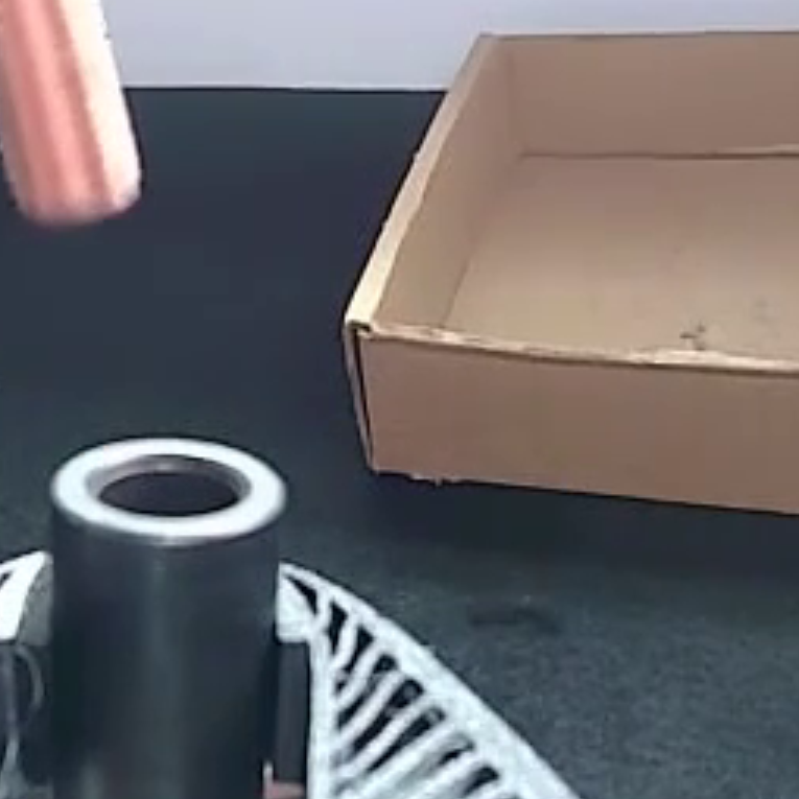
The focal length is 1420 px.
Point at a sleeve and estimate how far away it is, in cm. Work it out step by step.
Pixel: (164, 681)
Edge pixels: (48, 674), (280, 681)
Size in pixels = sqrt((280 - 48)^2 + (681 - 674)^2) = 232 px
True size ≈ 2.0 cm
Distance from the camera = focal length * true size / size in pixels = 1420 * 2.0 / 232 = 12.2 cm
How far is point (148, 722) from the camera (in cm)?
11.8
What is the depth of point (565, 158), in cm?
41.0
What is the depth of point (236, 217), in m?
0.441
